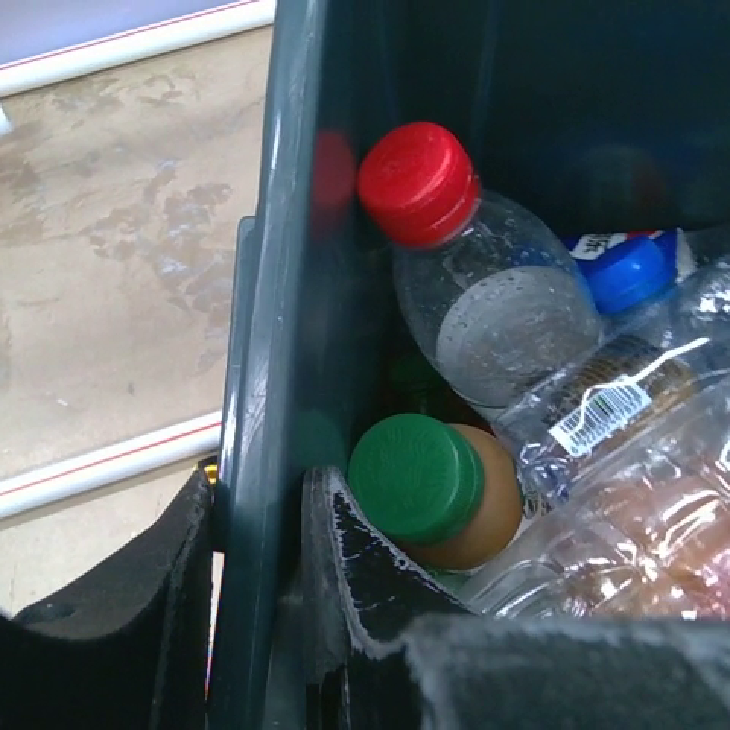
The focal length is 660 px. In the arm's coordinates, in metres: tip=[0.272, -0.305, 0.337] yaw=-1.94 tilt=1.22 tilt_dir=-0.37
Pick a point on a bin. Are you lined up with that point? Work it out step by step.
Bin: at (648, 113)
Where the gripper would land if lowered straight down: (277, 476)
Gap right in the picture ≈ 0.120 m
Gap up in the picture ≈ 0.127 m
Picture right, in the arm's axes = (cos(yaw), sin(yaw)) = (cos(-1.94), sin(-1.94)) = (-0.361, -0.933)
Picture up, in the arm's axes = (-sin(yaw), cos(yaw)) = (0.933, -0.361)
Move = gap right × picture right + gap up × picture up = 0.120 × (-0.361, -0.933) + 0.127 × (0.933, -0.361) = (0.075, -0.158) m
New position = tip + move = (0.272, -0.305) + (0.075, -0.158) = (0.347, -0.463) m
Distance to move = √(0.075² + (-0.158)²) = 0.175 m
Lined up (within 0.02 m)? 0.175 ≥ 0.02, so no
